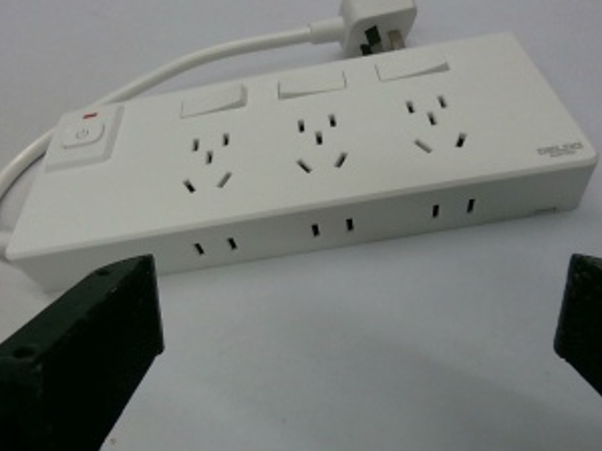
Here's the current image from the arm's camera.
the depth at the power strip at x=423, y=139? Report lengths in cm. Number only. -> 16.1
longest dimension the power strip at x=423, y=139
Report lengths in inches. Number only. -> 8.2
